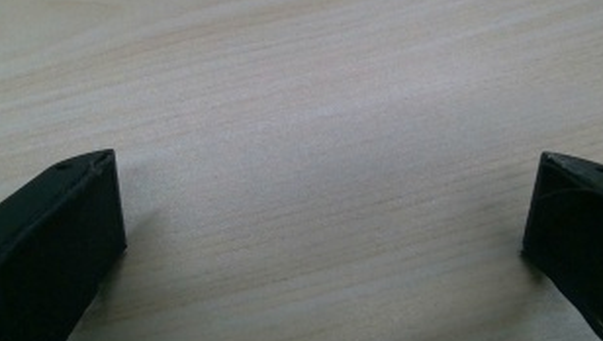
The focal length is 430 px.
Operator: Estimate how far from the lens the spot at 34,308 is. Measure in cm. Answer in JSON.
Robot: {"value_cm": 6.4}
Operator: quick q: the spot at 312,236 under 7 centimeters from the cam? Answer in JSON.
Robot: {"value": false}
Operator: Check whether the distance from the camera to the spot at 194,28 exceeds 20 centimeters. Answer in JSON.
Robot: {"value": false}
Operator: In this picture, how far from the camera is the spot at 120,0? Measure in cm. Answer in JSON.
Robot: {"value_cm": 12.8}
